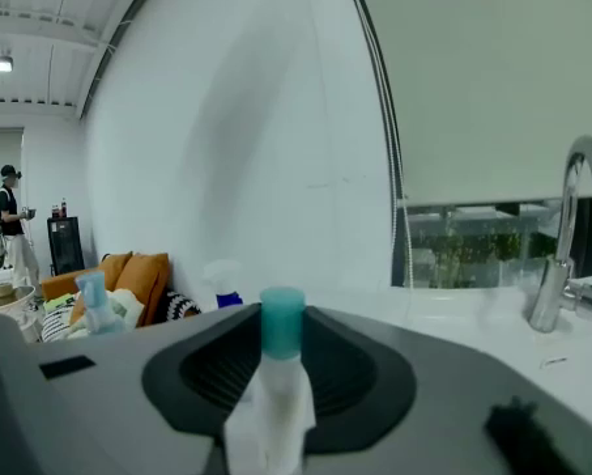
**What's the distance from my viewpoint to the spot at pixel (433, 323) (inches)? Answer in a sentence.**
The spot at pixel (433, 323) appears at a camera distance of 10.7 inches.

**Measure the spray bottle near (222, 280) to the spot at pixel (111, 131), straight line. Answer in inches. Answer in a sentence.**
The real-world distance between the spray bottle near (222, 280) and the spot at pixel (111, 131) is approximately 64.8 inches.

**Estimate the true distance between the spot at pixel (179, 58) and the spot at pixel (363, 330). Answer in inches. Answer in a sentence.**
Taking depth into account, the spot at pixel (179, 58) and the spot at pixel (363, 330) are 36.5 inches apart.

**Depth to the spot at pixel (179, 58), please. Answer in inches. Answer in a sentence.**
From the look of it, the spot at pixel (179, 58) is 18.9 inches from the camera.

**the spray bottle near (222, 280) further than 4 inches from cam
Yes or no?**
yes

